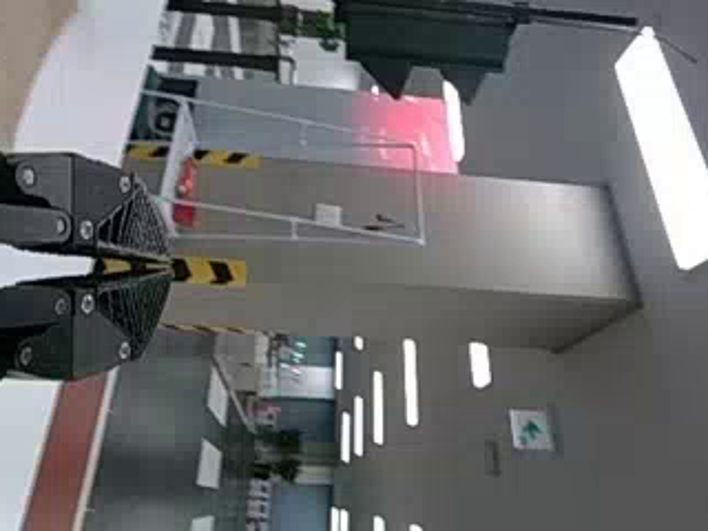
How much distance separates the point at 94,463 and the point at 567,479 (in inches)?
108.44

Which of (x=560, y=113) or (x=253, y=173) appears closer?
(x=253, y=173)

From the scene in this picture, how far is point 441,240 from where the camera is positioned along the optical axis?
236.5 centimetres

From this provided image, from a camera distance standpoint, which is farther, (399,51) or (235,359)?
(235,359)

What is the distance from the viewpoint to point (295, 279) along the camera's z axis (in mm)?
2209

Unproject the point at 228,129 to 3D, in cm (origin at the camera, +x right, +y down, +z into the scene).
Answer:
(-65.9, -71.4, 248.6)

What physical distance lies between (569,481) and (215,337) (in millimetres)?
4879

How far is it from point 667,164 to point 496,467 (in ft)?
8.55

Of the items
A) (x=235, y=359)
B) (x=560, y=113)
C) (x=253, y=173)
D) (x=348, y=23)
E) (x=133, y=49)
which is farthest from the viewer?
(x=235, y=359)

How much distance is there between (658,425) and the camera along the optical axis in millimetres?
2221

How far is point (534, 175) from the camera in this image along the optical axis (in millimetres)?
3543

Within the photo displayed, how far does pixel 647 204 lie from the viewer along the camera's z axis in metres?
2.38

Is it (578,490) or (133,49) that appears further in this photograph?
(578,490)

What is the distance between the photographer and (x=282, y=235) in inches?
90.22

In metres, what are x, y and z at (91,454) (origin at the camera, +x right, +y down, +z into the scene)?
(-1.469, 1.059, 2.608)

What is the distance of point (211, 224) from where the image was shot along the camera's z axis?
223.7 centimetres

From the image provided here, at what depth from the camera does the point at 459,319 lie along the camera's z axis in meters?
2.62

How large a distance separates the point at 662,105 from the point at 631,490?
183.7 cm

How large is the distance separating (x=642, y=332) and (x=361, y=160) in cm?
162.0

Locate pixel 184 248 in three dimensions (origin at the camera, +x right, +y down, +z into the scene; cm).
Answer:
(-77.6, -7.6, 216.1)

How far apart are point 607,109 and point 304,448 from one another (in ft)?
45.13

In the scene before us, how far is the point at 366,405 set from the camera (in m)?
9.79

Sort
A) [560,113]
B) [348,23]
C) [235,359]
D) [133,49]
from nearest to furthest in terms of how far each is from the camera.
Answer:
[133,49] < [348,23] < [560,113] < [235,359]
